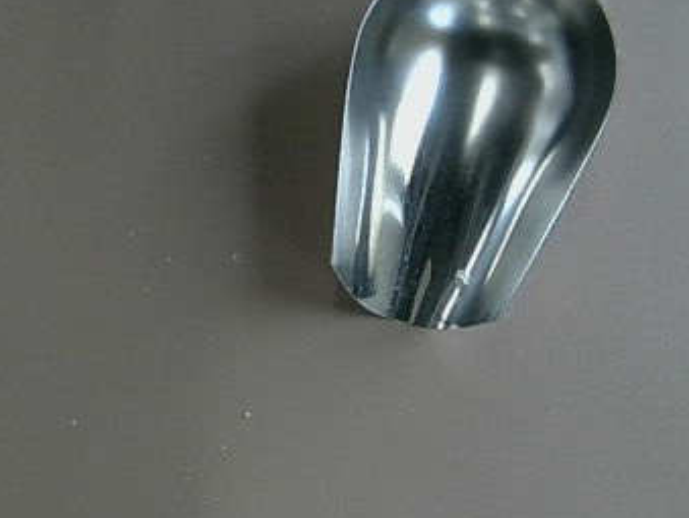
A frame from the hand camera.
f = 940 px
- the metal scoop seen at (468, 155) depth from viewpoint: 36.6 centimeters
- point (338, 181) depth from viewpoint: 35.6 centimeters
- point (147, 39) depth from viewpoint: 38.6 centimeters
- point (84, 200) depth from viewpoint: 38.1 centimeters
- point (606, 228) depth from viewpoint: 38.6 centimeters
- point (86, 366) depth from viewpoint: 37.6 centimeters
